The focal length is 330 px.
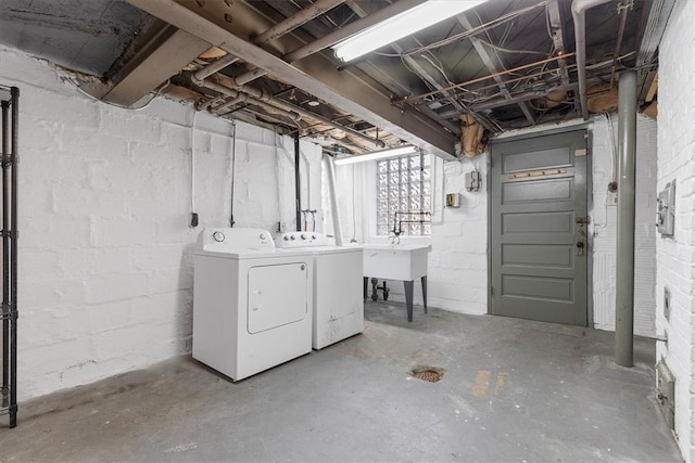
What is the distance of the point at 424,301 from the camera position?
419 cm

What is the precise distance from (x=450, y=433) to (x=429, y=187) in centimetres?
358

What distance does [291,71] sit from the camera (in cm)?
203

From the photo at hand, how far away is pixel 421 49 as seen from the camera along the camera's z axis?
208 cm

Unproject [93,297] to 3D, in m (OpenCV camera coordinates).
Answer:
(-1.82, 0.48, 2.35)

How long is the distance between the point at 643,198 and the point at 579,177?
1.90 feet

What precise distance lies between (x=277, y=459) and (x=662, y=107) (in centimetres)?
288

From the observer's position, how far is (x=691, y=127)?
142 centimetres

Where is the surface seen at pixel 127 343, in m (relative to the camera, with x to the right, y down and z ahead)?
(-1.69, 0.86, 2.51)

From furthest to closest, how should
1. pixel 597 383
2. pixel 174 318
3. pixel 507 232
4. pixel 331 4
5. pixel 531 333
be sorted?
pixel 507 232 → pixel 531 333 → pixel 174 318 → pixel 597 383 → pixel 331 4

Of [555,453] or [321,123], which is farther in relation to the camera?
[321,123]

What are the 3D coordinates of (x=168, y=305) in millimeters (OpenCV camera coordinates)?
(-1503, 621, 2752)

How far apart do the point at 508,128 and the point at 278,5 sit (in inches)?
123

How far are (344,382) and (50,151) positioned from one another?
2542mm

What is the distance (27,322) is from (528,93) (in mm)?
4102

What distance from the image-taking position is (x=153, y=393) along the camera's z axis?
2.16 m

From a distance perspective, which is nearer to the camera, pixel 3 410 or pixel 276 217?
pixel 3 410

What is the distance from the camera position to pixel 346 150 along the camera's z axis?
4.67m

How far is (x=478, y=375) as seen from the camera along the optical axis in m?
2.39

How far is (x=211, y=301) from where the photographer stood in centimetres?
255

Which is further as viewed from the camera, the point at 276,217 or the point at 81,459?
the point at 276,217

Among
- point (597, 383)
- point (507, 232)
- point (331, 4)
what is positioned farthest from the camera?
point (507, 232)

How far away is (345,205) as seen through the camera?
17.8ft
